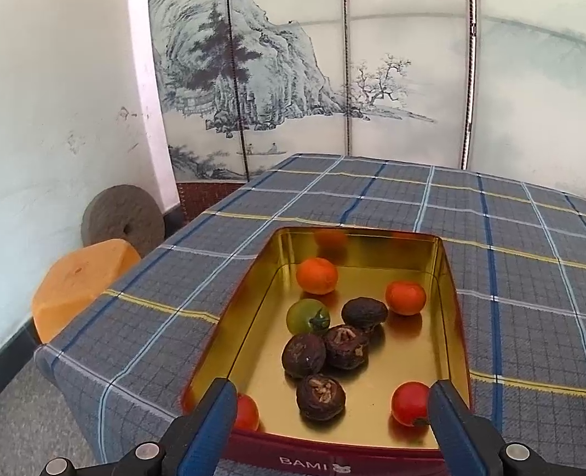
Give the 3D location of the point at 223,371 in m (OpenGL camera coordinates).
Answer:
(-0.056, -0.101, -0.244)

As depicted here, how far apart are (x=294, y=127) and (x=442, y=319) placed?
123.0 centimetres

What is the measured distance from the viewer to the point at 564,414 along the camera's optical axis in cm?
16.9

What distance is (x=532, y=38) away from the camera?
2.158 ft

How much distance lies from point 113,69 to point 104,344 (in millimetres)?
1614

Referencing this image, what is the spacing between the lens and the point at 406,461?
5.56 inches

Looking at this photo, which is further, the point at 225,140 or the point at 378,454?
the point at 225,140

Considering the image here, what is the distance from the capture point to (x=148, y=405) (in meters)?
0.232

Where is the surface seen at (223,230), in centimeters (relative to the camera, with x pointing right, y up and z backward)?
(-10.2, 1.2, -49.0)

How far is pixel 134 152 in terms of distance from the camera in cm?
162.3

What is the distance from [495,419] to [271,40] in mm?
1417

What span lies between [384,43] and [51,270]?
1.266 m

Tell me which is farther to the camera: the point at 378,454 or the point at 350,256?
the point at 350,256

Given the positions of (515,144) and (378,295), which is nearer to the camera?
(378,295)

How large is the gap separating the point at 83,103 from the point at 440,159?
1.541 meters

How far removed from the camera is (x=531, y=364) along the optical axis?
22.1 centimetres

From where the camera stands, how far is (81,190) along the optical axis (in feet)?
4.494

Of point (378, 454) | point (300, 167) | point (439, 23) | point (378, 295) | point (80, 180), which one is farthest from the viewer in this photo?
point (80, 180)

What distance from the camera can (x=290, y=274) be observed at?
0.368m

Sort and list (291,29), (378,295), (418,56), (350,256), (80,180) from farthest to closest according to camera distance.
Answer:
(80,180), (291,29), (418,56), (350,256), (378,295)

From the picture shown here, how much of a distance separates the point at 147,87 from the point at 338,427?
5.978 feet

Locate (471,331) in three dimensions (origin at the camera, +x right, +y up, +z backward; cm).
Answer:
(16.2, -8.1, -26.6)

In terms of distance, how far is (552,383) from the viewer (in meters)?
0.197
